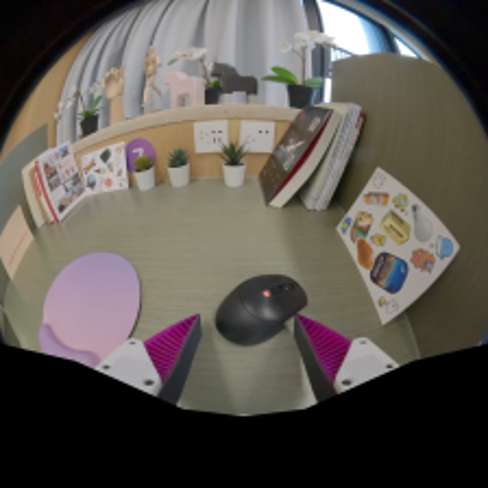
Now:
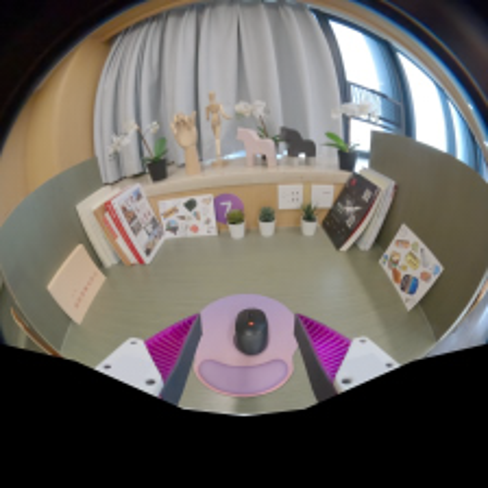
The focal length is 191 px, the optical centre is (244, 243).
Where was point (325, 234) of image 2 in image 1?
[259, 186]
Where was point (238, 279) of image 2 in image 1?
[112, 235]
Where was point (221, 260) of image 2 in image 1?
[112, 213]
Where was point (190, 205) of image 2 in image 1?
[105, 157]
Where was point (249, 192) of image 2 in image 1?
[161, 134]
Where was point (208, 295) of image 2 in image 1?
[78, 251]
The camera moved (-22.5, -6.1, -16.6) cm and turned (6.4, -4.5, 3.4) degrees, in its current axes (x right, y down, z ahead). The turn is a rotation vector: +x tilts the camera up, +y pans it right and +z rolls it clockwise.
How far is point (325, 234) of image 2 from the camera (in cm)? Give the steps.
Same point in image 1: (259, 186)
Lens distortion: too large to triangulate
Depth by eye ≈ 65.2 cm
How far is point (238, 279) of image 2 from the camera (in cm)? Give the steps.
Same point in image 1: (112, 235)
Lens distortion: too large to triangulate
Depth by eye ≈ 50.2 cm
